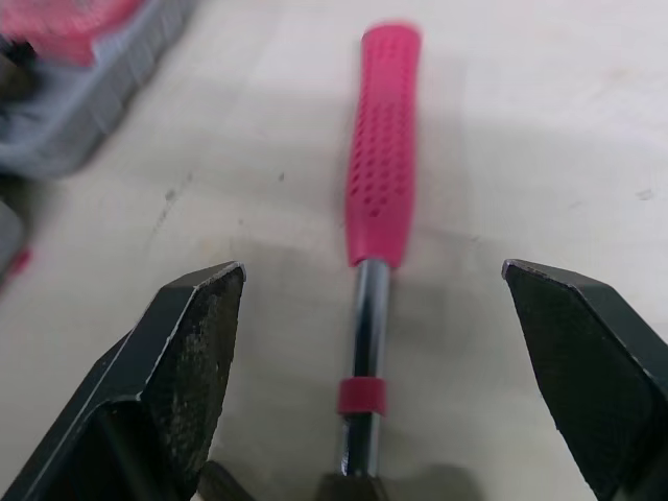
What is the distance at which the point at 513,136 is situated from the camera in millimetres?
139

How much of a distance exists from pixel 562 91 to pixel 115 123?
16.2 centimetres

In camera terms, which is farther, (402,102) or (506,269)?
(402,102)

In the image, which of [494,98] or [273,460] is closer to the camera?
[273,460]

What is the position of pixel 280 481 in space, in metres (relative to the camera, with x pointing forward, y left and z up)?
(0.094, 0.013, -0.054)

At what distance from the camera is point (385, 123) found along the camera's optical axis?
130mm

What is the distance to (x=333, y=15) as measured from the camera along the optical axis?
173mm

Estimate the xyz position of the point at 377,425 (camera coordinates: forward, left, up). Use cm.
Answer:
(9.7, -1.0, -4.2)

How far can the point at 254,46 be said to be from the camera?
0.17 m

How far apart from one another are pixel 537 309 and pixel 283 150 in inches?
3.71

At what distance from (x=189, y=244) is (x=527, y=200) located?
10.5cm

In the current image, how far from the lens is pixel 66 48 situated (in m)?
0.14

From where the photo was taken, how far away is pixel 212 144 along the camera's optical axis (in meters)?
0.14

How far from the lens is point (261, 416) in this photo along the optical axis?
99mm

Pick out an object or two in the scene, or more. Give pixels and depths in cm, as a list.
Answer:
- hammer [383, 137]: 12.7 cm

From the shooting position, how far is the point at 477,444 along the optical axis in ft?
0.31

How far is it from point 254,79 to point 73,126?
0.06 m

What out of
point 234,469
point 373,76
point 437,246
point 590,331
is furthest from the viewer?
point 373,76
